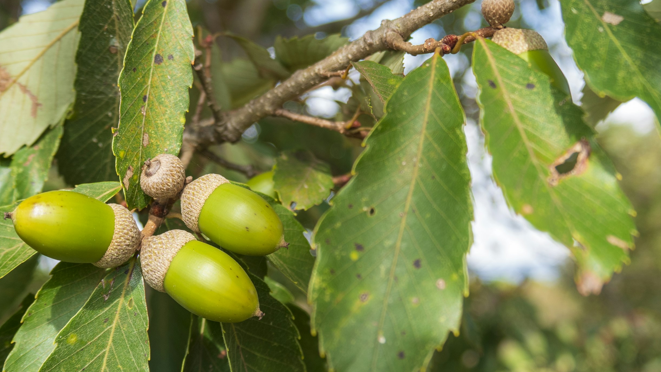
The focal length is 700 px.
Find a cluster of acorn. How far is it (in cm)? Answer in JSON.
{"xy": [171, 247], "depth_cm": 14.2}
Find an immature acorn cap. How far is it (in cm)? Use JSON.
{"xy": [120, 239], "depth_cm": 14.2}
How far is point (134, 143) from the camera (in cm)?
14.3
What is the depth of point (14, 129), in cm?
18.0
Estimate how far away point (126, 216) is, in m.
0.15
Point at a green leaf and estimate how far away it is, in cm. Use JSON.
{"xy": [397, 241], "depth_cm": 12.6}
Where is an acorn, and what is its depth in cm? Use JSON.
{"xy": [77, 229], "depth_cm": 13.5}
